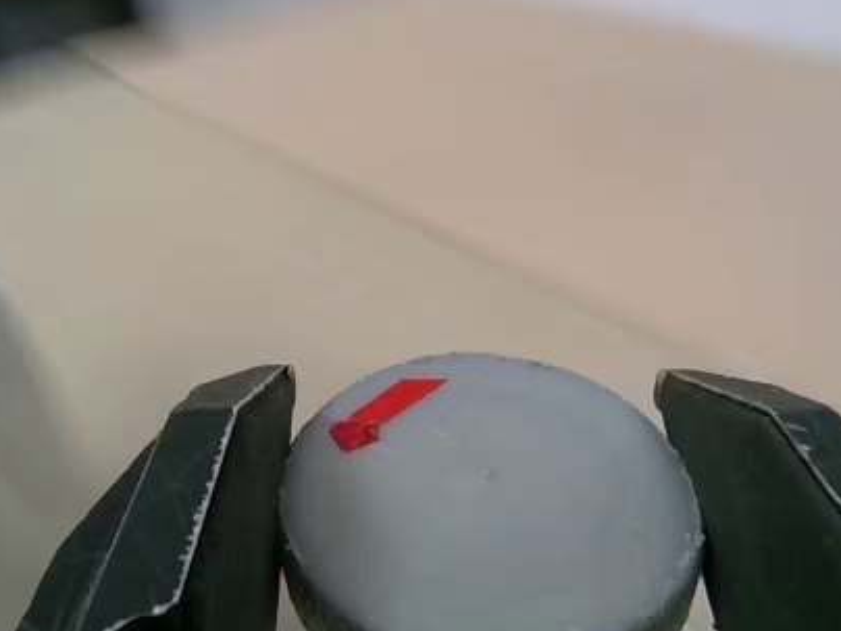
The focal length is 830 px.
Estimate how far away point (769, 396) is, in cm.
8.3
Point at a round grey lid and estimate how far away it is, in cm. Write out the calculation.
Position in the image: (490, 536)
Edges: (280, 513), (700, 566)
Size in pixels = sqrt((700 - 280)**2 + (566 - 513)**2) = 423 px
Real size ~ 4.3 cm
Distance = focal length * real size / size in pixels = 830 * 4.3 / 423 = 8.4 cm
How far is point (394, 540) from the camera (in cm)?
8.3
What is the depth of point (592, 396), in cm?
10.0
